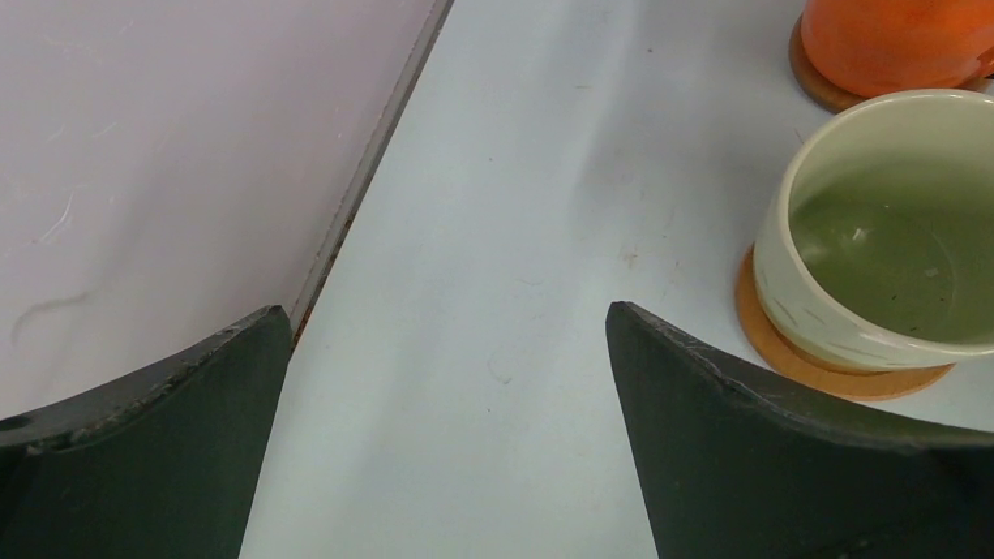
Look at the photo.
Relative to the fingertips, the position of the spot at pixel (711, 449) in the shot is lower.
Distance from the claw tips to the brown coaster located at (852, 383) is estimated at 20 cm.
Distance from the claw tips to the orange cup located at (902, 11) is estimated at 22 cm.
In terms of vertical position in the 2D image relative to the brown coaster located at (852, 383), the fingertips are further up.
